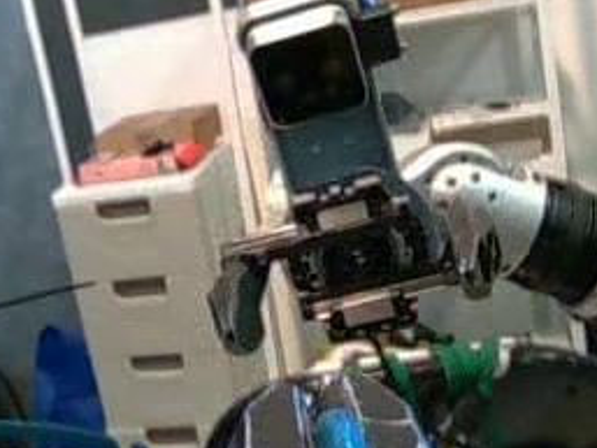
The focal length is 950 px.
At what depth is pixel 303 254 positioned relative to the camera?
0.376 m

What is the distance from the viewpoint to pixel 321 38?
34.1 centimetres

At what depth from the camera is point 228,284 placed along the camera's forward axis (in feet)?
1.250

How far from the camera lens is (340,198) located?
1.197ft

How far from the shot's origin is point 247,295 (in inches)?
14.94

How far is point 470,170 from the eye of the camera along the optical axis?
0.494 m

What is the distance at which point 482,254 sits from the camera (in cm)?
48.6

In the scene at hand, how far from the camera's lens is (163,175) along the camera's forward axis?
1.448 m

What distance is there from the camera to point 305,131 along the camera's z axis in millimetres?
362
